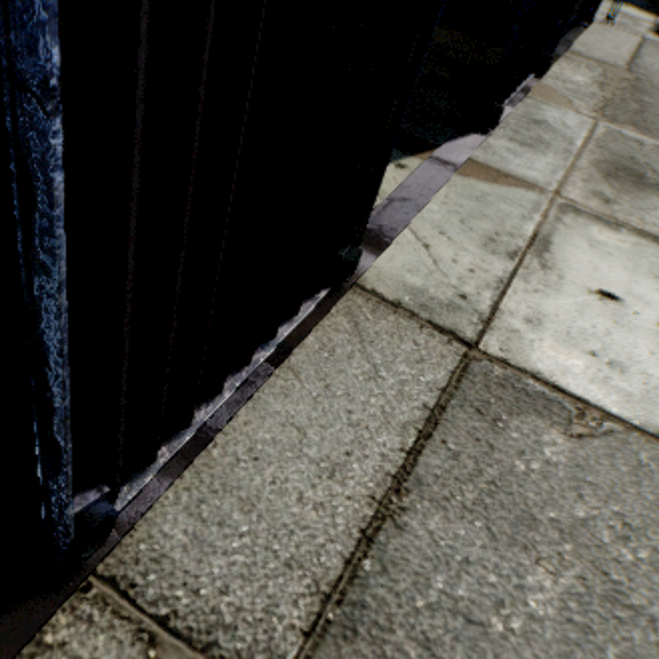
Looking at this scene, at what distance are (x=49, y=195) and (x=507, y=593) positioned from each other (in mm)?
4331

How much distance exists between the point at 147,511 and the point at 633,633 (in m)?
3.73

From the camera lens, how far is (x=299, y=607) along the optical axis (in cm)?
436

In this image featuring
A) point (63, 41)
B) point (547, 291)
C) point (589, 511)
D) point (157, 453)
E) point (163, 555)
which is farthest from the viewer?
point (547, 291)

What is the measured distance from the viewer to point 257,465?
5.17 m

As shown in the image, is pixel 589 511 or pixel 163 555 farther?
pixel 589 511

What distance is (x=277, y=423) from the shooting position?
5.57 metres

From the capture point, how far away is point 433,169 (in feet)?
33.4

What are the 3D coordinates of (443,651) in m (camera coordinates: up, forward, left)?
(-2.24, 4.44, -0.76)

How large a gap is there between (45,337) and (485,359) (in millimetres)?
5151

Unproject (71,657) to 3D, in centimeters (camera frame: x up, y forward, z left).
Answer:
(-204, 368, 161)

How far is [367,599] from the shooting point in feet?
15.0

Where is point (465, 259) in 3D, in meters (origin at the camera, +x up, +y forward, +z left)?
(0.85, 8.49, -1.65)

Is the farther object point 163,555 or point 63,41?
point 163,555

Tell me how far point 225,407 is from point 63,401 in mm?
2536

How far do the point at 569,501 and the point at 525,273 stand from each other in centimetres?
356

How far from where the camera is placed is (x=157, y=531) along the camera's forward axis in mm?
4477

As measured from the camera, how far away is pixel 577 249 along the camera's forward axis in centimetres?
942

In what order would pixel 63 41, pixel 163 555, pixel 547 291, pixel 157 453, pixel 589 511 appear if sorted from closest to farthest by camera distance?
pixel 63 41 → pixel 163 555 → pixel 157 453 → pixel 589 511 → pixel 547 291

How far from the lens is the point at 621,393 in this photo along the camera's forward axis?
7190mm

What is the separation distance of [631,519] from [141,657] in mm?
4300

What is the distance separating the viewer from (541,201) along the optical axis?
33.9 ft
